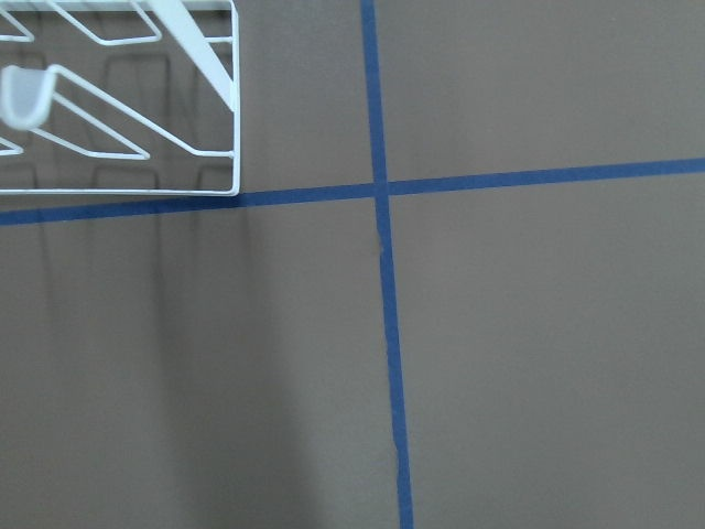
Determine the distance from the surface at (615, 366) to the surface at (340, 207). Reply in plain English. The 3D distance between the surface at (615, 366) and the surface at (340, 207) comes to 8.9 in.
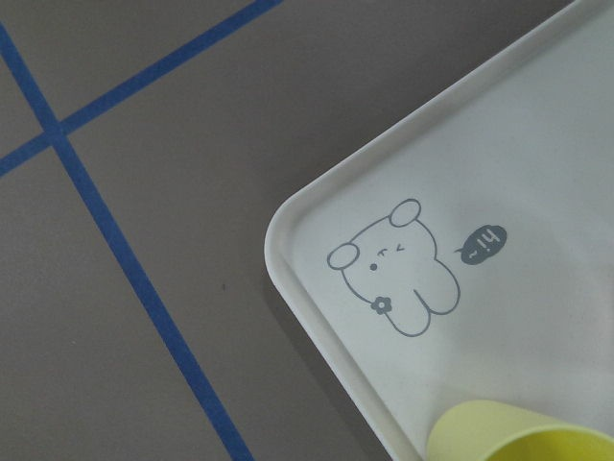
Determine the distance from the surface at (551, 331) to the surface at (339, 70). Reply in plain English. The 3D distance between the surface at (551, 331) and the surface at (339, 70) comes to 7.2 in.
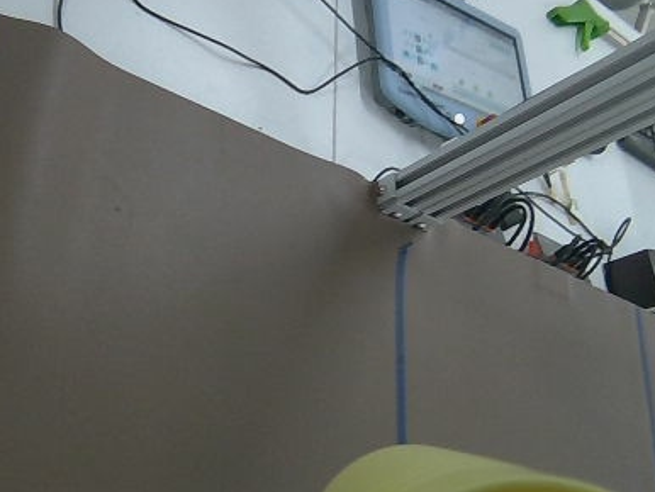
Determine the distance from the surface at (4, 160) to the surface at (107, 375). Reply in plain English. The 3D distance between the surface at (4, 160) and the surface at (107, 375) comes to 6.1 in.
